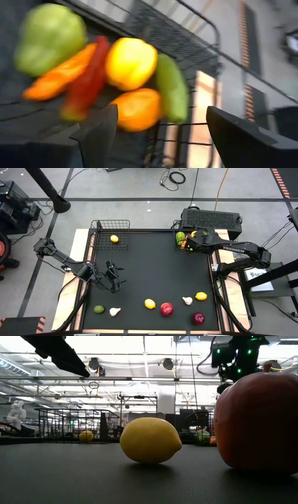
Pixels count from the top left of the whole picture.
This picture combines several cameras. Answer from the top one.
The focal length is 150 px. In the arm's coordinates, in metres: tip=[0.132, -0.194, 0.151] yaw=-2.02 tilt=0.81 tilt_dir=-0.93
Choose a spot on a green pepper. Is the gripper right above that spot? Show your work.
Green pepper: pixel (48, 37)
Spot straight below the gripper: (121, 123)
Gap right in the image ≈ -0.102 m
Gap up in the image ≈ 0.099 m
Image right, in the arm's axes = (cos(yaw), sin(yaw)) = (cos(-2.02), sin(-2.02)) = (-0.434, -0.901)
Image up, in the arm's axes = (-sin(yaw), cos(yaw)) = (0.901, -0.434)
Move = gap right × image right + gap up × image up = -0.102 × (-0.434, -0.901) + 0.099 × (0.901, -0.434) = (0.133, 0.049) m
Target = tip + move = (0.132, -0.194) + (0.133, 0.049) = (0.265, -0.145) m
Distance to move = √(0.133² + 0.049²) = 0.142 m
Lined up (within 0.02 m)? 0.142 ≥ 0.02, so no
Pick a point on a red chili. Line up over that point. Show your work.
Red chili: pixel (88, 76)
Spot straight below the gripper: (121, 123)
Gap right in the image ≈ -0.049 m
Gap up in the image ≈ 0.058 m
Image right, in the arm's axes = (cos(yaw), sin(yaw)) = (cos(-2.02), sin(-2.02)) = (-0.434, -0.901)
Image up, in the arm's axes = (-sin(yaw), cos(yaw)) = (0.901, -0.434)
Move = gap right × image right + gap up × image up = -0.049 × (-0.434, -0.901) + 0.058 × (0.901, -0.434) = (0.074, 0.019) m
Target = tip + move = (0.132, -0.194) + (0.074, 0.019) = (0.206, -0.175) m
Distance to move = √(0.074² + 0.019²) = 0.076 m
Already lined up (within 0.02 m)? 0.076 ≥ 0.02, so no
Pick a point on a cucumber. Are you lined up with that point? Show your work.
Cucumber: pixel (172, 91)
Spot straight below the gripper: (121, 123)
Gap right in the image ≈ 0.061 m
Gap up in the image ≈ 0.044 m
Image right, in the arm's axes = (cos(yaw), sin(yaw)) = (cos(-2.02), sin(-2.02)) = (-0.434, -0.901)
Image up, in the arm's axes = (-sin(yaw), cos(yaw)) = (0.901, -0.434)
Move = gap right × image right + gap up × image up = 0.061 × (-0.434, -0.901) + 0.044 × (0.901, -0.434) = (0.013, -0.074) m
Target = tip + move = (0.132, -0.194) + (0.013, -0.074) = (0.145, -0.268) m
Distance to move = √(0.013² + (-0.074)²) = 0.075 m
Lined up (within 0.02 m)? 0.075 ≥ 0.02, so no
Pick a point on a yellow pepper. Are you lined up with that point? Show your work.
Yellow pepper: pixel (130, 63)
Spot straight below the gripper: (121, 123)
Gap right in the image ≈ 0.003 m
Gap up in the image ≈ 0.083 m
Image right, in the arm's axes = (cos(yaw), sin(yaw)) = (cos(-2.02), sin(-2.02)) = (-0.434, -0.901)
Image up, in the arm's axes = (-sin(yaw), cos(yaw)) = (0.901, -0.434)
Move = gap right × image right + gap up × image up = 0.003 × (-0.434, -0.901) + 0.083 × (0.901, -0.434) = (0.073, -0.039) m
Target = tip + move = (0.132, -0.194) + (0.073, -0.039) = (0.205, -0.233) m
Distance to move = √(0.073² + (-0.039)²) = 0.083 m
Lined up (within 0.02 m)? 0.083 ≥ 0.02, so no
